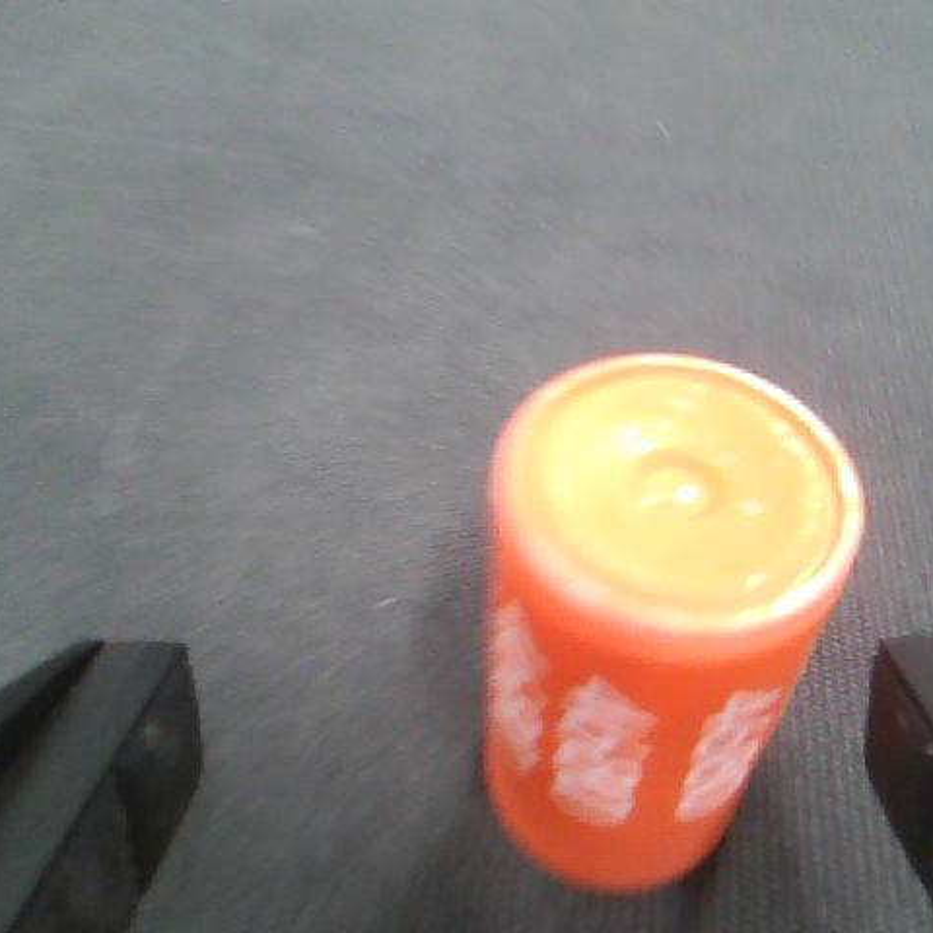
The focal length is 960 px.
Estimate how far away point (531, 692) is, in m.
0.126
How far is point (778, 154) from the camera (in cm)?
31.0
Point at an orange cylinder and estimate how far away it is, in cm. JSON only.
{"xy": [656, 624], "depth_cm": 10.8}
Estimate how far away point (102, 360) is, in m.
0.224
